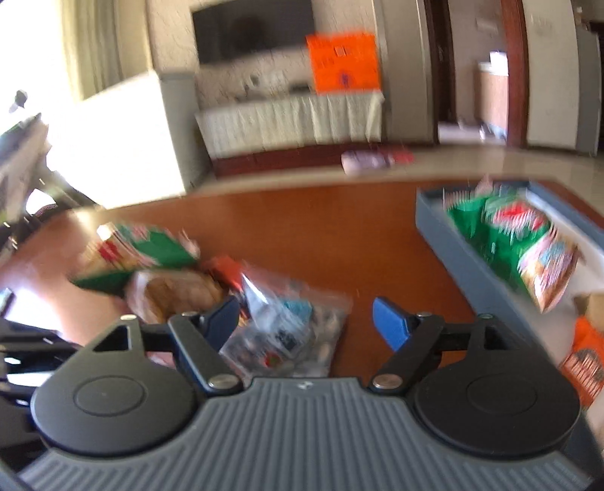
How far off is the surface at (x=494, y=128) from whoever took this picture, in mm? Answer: About 2551 mm
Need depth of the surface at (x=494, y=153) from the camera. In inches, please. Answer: About 76.2 in
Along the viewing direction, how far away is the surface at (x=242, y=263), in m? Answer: About 0.273 m
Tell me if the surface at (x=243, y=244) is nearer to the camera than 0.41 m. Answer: Yes
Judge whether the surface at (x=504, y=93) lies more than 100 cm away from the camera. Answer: Yes
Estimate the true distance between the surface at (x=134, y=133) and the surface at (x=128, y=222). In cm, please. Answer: About 159.2 cm
